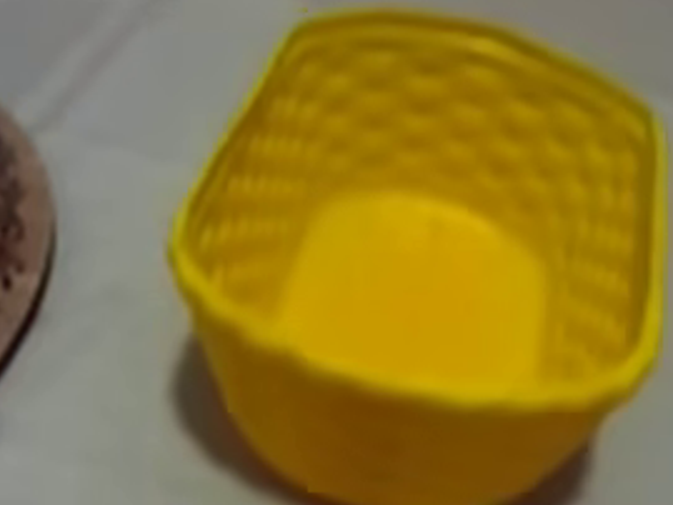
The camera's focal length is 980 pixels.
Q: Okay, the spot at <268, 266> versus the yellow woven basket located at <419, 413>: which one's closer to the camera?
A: The yellow woven basket located at <419, 413>
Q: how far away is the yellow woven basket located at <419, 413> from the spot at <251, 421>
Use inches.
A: 3.2 in
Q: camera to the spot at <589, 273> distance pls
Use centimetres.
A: 44.5 cm
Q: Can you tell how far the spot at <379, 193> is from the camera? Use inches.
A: 20.1 in
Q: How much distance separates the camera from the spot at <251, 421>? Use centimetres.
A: 36.1 cm
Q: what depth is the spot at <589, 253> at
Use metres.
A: 0.453 m
